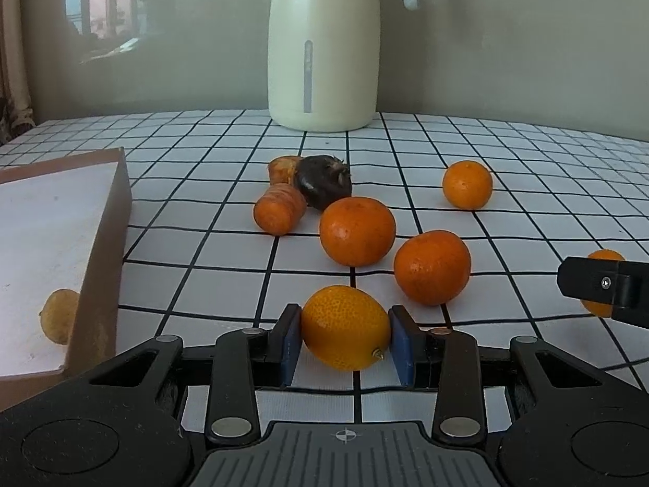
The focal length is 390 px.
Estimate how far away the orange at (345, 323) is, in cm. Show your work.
Real size ≈ 2.9 cm
Opposite edges: (327, 365), (361, 291)
Size in the image = √((361 - 327)² + (365 - 291)²) = 81 px
Distance from the camera = focal length · real size / size in the image = 390 · 2.9 / 81 = 14.0 cm
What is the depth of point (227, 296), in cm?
19.4
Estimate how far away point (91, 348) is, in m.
0.12
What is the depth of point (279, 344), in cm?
10.6
